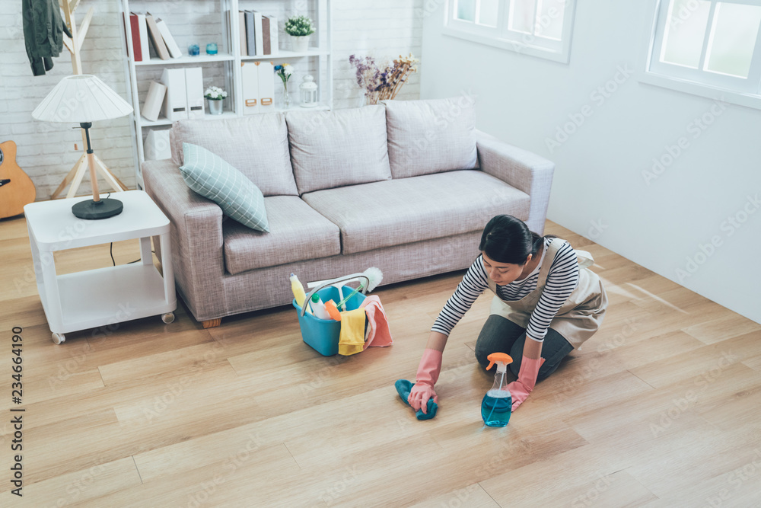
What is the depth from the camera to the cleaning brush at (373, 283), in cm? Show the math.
Edge pixels: (379, 268), (342, 310)
Actual span parallel to the image plane ~ 24.4 cm
Span in the image = sqrt((379 - 342)**2 + (310 - 268)**2) = 56 px
Focal length ~ 670 px
Distance = focal length * actual span / span in the image = 670 * 24.4 / 56 = 291.9 cm
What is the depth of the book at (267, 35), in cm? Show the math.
Edge pixels: (265, 16), (267, 54)
Actual span parallel to the image plane ~ 26.1 cm
Span in the image = sqrt((267 - 265)**2 + (54 - 16)**2) = 38 px
Distance = focal length * actual span / span in the image = 670 * 26.1 / 38 = 460.2 cm
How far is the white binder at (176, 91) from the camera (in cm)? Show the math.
Edge pixels: (172, 68), (176, 120)
Actual span parallel to the image plane ~ 33.9 cm
Span in the image = sqrt((176 - 172)**2 + (120 - 68)**2) = 52 px
Distance = focal length * actual span / span in the image = 670 * 33.9 / 52 = 436.8 cm
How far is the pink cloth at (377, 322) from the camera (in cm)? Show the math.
Edge pixels: (372, 295), (378, 346)
Actual span parallel to the image plane ~ 21.9 cm
Span in the image = sqrt((378 - 372)**2 + (346 - 295)**2) = 51 px
Distance = focal length * actual span / span in the image = 670 * 21.9 / 51 = 287.7 cm
